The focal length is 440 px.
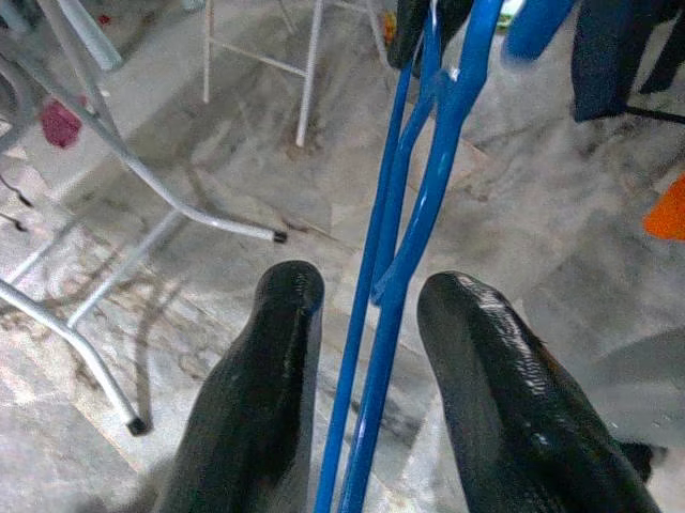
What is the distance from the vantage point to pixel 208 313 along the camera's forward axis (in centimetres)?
95.1

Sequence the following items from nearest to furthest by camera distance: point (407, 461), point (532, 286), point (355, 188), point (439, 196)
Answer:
point (439, 196)
point (407, 461)
point (532, 286)
point (355, 188)

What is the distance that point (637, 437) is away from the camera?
1.059 feet

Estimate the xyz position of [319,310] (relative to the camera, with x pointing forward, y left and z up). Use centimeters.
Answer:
(9.0, 0.5, -1.1)

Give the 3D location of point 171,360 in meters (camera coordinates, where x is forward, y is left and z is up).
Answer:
(0.906, 0.362, -0.220)

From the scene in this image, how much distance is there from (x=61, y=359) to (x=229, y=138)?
701 mm

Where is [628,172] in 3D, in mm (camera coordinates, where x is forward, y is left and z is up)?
(1012, -671, 198)

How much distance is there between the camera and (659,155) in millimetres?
1021

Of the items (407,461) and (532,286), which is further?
(532,286)

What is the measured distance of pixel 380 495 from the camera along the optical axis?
0.72 meters

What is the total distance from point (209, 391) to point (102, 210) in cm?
127.1

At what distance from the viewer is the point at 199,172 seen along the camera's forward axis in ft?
3.89

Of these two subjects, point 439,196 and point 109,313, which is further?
point 109,313

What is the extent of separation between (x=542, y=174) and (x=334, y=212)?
509 mm

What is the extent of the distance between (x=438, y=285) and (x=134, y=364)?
0.97 metres

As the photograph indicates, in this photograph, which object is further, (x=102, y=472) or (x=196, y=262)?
(x=196, y=262)

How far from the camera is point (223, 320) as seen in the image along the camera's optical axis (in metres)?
0.94

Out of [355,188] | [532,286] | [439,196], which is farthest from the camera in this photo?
[355,188]

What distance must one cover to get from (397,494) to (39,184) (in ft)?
4.17

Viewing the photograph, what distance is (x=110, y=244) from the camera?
3.567 feet

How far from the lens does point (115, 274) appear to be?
2.917ft

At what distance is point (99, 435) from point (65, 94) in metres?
0.64

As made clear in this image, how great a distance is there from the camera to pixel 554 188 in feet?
3.33
